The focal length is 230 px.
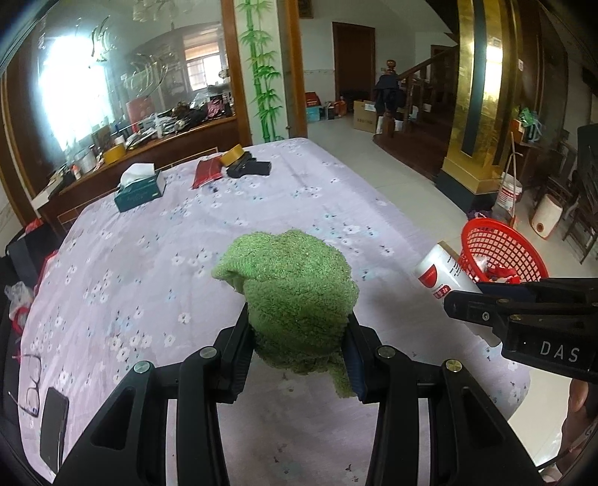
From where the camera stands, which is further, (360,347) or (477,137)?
(477,137)

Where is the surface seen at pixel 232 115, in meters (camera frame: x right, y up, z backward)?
(-0.268, 0.550, -0.807)

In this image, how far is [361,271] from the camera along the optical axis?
30.7cm

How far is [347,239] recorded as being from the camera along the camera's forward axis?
0.356m

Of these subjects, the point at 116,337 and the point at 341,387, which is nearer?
the point at 341,387

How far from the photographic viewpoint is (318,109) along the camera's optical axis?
368.1 cm

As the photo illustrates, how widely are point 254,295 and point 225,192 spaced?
0.456 m

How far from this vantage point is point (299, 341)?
0.089 m

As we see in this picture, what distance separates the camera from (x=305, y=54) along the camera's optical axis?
125.25 inches

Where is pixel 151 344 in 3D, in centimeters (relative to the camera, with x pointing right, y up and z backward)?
(-19.6, -12.8, -24.3)

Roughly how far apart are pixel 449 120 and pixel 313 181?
291.1 centimetres

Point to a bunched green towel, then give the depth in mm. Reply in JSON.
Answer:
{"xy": [295, 295], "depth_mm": 95}

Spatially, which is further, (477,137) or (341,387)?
(477,137)

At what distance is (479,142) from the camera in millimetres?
1237

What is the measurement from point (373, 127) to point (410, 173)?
4.587 ft

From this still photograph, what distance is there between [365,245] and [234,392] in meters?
0.311

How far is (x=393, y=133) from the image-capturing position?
267.0 centimetres

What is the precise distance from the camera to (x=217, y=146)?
2.797 ft
